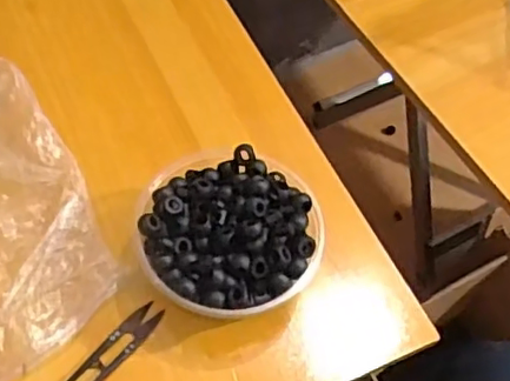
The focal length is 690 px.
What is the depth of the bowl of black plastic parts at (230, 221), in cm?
54.7
